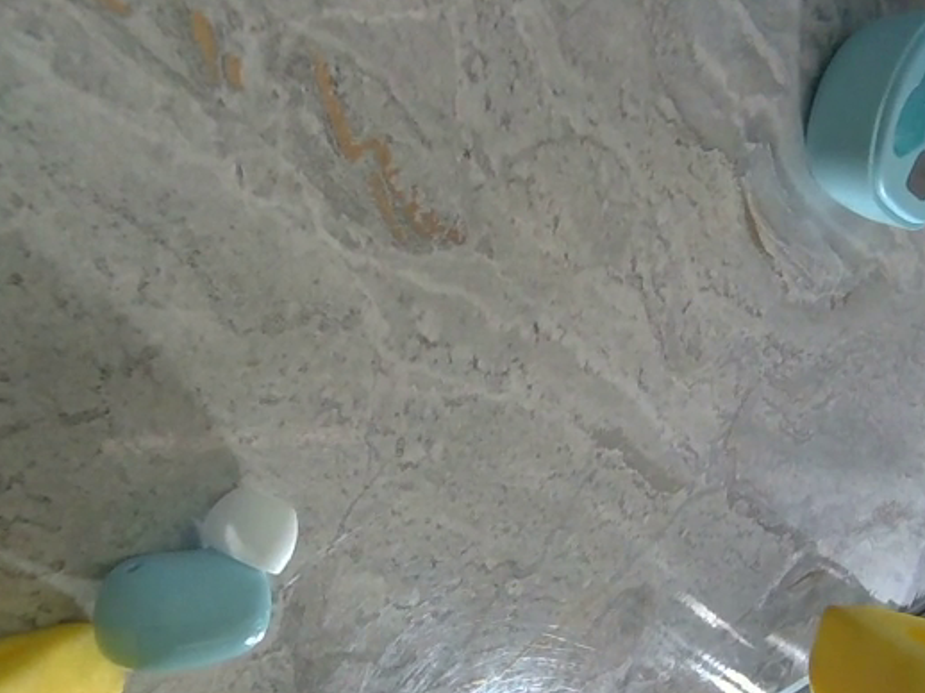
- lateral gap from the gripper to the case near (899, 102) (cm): 9 right
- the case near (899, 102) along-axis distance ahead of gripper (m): 0.08
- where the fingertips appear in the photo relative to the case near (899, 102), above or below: below
